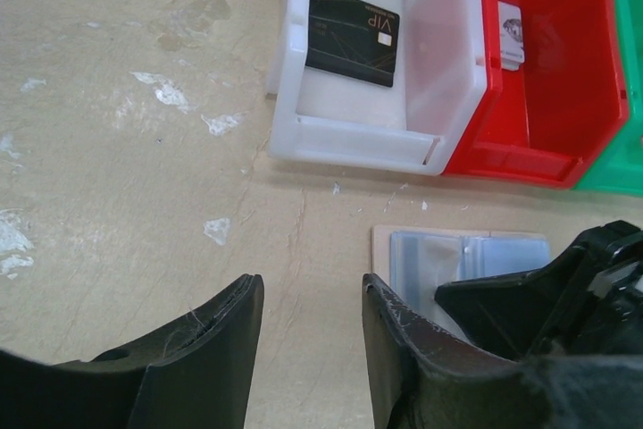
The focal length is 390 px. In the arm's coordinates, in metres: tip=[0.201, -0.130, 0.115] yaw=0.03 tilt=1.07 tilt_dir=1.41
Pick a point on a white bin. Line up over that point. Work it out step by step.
White bin: pixel (331, 133)
Spot straight below the gripper: (264, 288)
Error right in the picture ≈ 0.029 m
Error up in the picture ≈ 0.089 m
Picture right, in the arm's axes = (cos(yaw), sin(yaw)) = (cos(0.03), sin(0.03)) = (1.000, 0.030)
Picture up, in the arm's axes = (-sin(yaw), cos(yaw)) = (-0.030, 1.000)
Move = error right × picture right + error up × picture up = 0.029 × (1.000, 0.030) + 0.089 × (-0.030, 1.000) = (0.026, 0.090) m
New position = tip + move = (0.201, -0.130) + (0.026, 0.090) = (0.227, -0.040) m
Length of the move = √(0.026² + 0.090²) = 0.094 m
Lined up to begin with (within 0.02 m)? 0.094 ≥ 0.02, so no
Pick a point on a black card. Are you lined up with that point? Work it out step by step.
Black card: pixel (352, 27)
Spot straight below the gripper: (264, 288)
Error right in the picture ≈ 0.056 m
Error up in the picture ≈ 0.193 m
Picture right, in the arm's axes = (cos(yaw), sin(yaw)) = (cos(0.03), sin(0.03)) = (1.000, 0.030)
Picture up, in the arm's axes = (-sin(yaw), cos(yaw)) = (-0.030, 1.000)
Move = error right × picture right + error up × picture up = 0.056 × (1.000, 0.030) + 0.193 × (-0.030, 1.000) = (0.050, 0.195) m
New position = tip + move = (0.201, -0.130) + (0.050, 0.195) = (0.251, 0.065) m
Length of the move = √(0.050² + 0.195²) = 0.201 m
Lined up (within 0.02 m)? 0.201 ≥ 0.02, so no
